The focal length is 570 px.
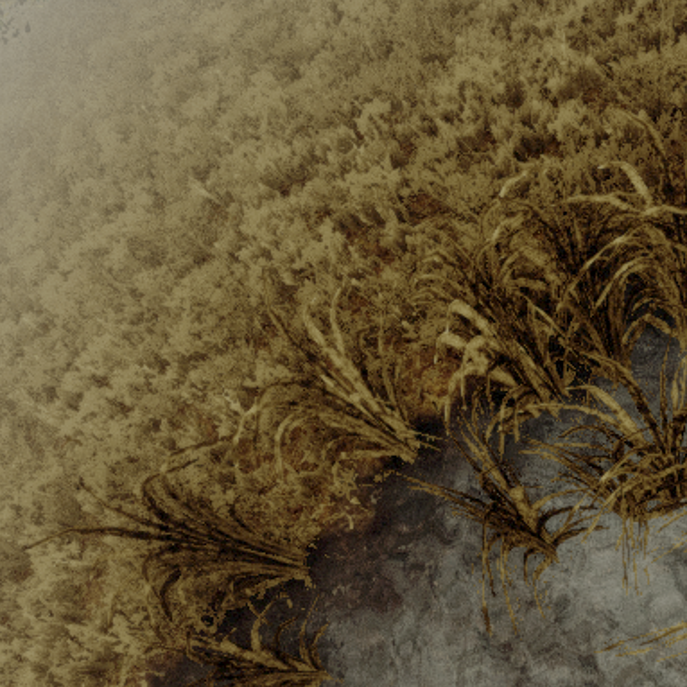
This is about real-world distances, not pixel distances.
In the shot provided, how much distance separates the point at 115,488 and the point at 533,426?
4044 mm

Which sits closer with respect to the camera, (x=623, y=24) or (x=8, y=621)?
(x=623, y=24)

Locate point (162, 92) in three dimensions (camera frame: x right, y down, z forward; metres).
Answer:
(-2.92, -4.09, 8.95)

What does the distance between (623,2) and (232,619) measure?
630cm

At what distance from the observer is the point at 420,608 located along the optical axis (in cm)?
389

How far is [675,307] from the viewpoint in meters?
3.22

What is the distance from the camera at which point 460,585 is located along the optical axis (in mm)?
3833

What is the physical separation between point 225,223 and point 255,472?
3.42 metres

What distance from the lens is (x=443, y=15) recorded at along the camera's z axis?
641cm

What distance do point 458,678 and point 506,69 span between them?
5.10 m

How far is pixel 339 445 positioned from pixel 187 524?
5.09 ft

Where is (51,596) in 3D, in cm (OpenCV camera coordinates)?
(-263, 224, 537)

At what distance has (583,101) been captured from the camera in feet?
16.7

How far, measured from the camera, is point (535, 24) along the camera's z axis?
5.55 metres

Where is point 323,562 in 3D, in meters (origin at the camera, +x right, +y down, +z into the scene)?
(-0.14, 1.58, 4.37)

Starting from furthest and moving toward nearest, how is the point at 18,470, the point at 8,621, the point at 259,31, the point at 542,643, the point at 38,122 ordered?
the point at 38,122 → the point at 259,31 → the point at 18,470 → the point at 8,621 → the point at 542,643

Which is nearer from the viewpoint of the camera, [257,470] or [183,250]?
[257,470]

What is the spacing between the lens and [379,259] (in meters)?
5.28

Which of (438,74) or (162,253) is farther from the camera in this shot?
(162,253)

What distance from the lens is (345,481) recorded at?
14.8 feet

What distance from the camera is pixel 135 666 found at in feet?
15.8

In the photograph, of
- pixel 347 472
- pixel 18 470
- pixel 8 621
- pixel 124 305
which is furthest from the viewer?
pixel 124 305

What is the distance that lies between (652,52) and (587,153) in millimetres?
879
